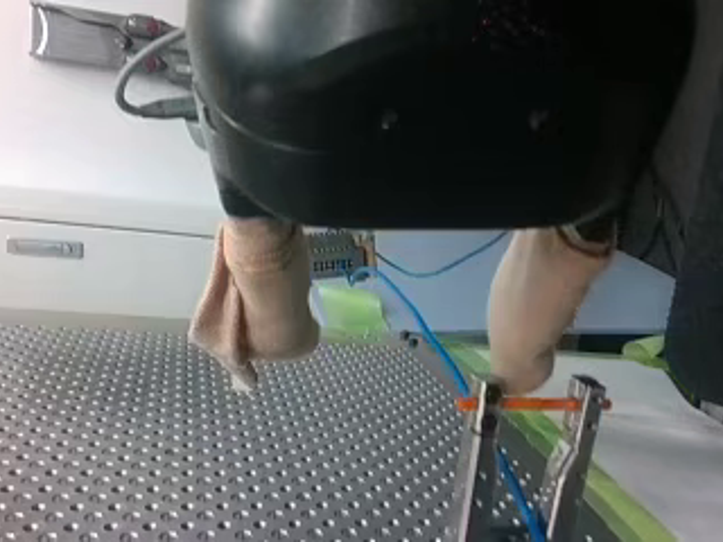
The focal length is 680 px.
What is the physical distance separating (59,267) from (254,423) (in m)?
0.784

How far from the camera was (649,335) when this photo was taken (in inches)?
37.67

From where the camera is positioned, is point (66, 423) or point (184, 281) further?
point (184, 281)

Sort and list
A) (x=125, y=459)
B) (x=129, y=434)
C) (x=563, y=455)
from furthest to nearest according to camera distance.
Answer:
(x=129, y=434) > (x=125, y=459) > (x=563, y=455)

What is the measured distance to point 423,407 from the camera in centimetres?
60.7

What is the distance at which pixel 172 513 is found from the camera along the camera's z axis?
38.9 centimetres

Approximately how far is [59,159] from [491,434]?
4.281 feet

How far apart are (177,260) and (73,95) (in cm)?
38.2

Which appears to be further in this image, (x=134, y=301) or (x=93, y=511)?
(x=134, y=301)

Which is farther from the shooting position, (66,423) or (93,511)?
(66,423)

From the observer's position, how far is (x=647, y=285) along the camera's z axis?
1141mm

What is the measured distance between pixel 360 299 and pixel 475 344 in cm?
15.7

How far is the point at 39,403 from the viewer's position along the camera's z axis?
0.512 meters

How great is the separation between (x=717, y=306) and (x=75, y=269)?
979mm

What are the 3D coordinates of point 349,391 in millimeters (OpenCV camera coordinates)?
(-11, 110, 621)

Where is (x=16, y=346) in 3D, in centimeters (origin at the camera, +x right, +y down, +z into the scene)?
(-31.2, 6.9, 62.2)

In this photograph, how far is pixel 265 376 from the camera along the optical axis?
0.632 meters

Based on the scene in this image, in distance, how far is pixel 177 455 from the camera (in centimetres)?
45.8

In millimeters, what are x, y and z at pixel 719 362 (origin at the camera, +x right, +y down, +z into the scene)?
(422, 108, 808)

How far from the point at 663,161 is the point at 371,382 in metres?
0.826

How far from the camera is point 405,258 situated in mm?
1140

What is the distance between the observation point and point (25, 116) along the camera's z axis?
4.213ft

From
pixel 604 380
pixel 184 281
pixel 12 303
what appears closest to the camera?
pixel 604 380
